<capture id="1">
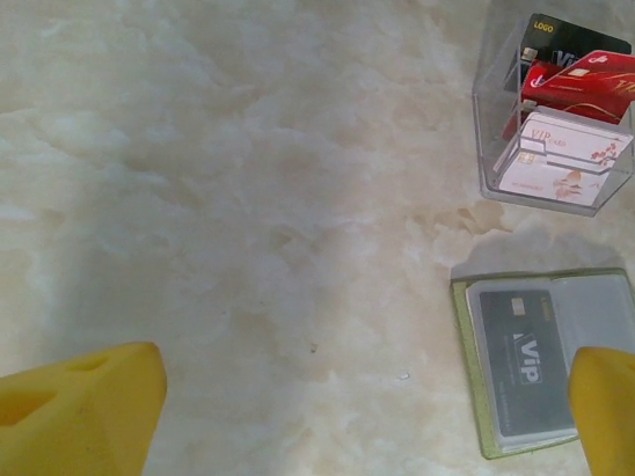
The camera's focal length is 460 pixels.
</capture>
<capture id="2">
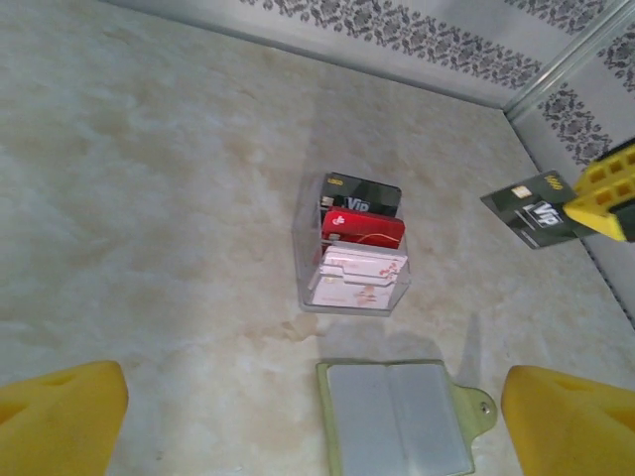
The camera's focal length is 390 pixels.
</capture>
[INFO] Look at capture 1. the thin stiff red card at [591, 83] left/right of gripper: right
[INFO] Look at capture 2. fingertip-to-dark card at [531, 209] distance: 26 centimetres
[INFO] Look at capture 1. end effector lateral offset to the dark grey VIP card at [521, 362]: right by 10 centimetres
